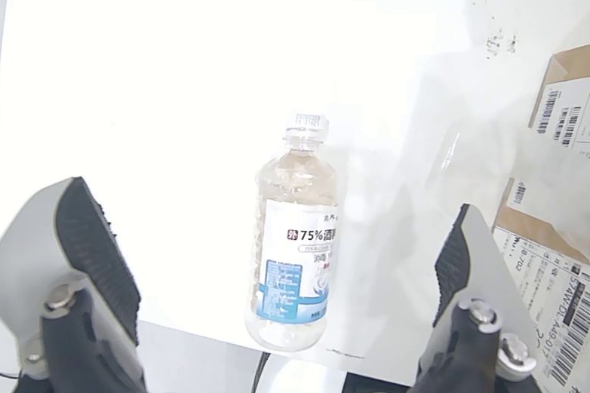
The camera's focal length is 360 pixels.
### what length is the bottle located at column 296, row 248
[mm] No need to be exact. Use a full sentence.
In the real world, the longest dimension of the bottle located at column 296, row 248 is about 181 mm.

### Could you estimate how far the bottle located at column 296, row 248 is from the camera? [mm] No need to be exact. Use a full sentence.
Measured from the camera, the bottle located at column 296, row 248 is 257 mm away.

### Please work out how wide the bottle located at column 296, row 248 is. [mm] No need to be exact. Use a full sentence.
Edge to edge, the bottle located at column 296, row 248 spans 62 mm.

